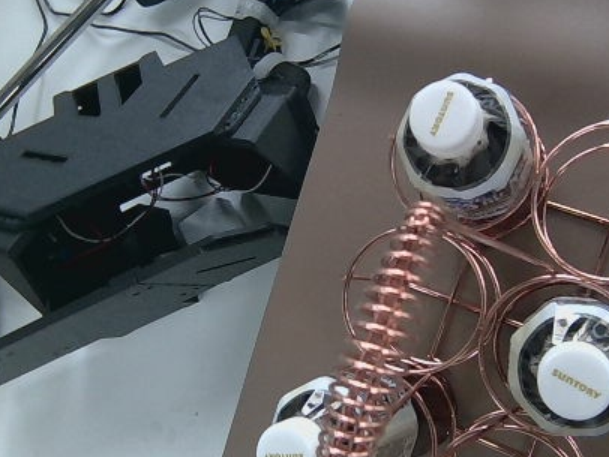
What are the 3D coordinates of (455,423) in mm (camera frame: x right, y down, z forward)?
(106, 138, 479)

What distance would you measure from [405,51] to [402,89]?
0.027 m

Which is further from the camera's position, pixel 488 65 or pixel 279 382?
pixel 279 382

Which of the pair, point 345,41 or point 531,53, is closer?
point 531,53

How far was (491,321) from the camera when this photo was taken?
18.80 inches

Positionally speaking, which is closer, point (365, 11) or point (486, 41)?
point (486, 41)

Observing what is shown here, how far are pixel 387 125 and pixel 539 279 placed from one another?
0.515 ft

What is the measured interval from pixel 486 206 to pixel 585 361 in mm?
141

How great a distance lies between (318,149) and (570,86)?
0.610 ft

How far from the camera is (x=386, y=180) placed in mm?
513

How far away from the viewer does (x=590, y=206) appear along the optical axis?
46.4cm

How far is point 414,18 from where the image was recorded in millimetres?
514

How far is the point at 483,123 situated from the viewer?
0.357 m

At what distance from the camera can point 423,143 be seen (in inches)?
13.97

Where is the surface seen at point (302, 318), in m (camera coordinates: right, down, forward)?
(-0.002, 0.068, 0.528)

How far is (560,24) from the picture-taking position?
0.479 m

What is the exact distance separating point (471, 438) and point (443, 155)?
0.741ft

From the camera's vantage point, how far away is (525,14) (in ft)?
1.599

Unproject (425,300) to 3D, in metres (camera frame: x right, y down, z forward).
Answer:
(0.087, 0.052, 0.498)

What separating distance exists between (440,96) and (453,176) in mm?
48

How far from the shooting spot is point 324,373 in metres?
0.520
